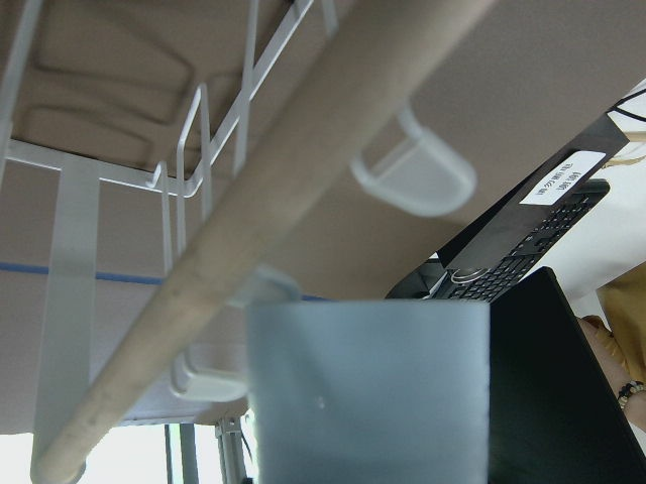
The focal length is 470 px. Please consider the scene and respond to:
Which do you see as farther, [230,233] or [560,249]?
[560,249]

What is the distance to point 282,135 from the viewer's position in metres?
0.068

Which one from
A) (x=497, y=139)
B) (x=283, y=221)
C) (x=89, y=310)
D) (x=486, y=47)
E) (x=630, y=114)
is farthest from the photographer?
(x=630, y=114)

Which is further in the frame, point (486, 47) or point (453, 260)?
point (453, 260)

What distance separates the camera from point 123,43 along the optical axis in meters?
0.223

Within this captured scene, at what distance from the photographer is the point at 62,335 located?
0.204 m

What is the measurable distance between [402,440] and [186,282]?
2.25 inches

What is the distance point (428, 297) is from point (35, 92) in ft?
1.885

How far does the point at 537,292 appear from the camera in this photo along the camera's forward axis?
491 mm

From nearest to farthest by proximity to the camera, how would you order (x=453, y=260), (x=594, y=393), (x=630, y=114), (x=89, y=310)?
(x=89, y=310), (x=594, y=393), (x=630, y=114), (x=453, y=260)

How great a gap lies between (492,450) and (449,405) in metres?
0.497

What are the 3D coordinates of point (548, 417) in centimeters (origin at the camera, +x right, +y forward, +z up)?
(22.5, 46.7, -17.8)

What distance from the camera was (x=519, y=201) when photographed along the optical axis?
501 mm

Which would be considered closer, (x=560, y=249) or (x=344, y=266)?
(x=344, y=266)

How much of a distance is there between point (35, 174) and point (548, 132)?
352mm

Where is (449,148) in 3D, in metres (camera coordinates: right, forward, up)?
(0.092, 0.342, 0.067)

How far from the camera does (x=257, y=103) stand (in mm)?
269

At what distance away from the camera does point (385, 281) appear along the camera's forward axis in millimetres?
497

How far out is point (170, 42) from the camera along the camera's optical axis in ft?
0.749

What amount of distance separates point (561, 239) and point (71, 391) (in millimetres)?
753

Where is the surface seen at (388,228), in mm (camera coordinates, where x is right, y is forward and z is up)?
(57, 413, 11)

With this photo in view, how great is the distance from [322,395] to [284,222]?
0.136 ft

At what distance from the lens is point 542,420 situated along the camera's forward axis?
473 millimetres
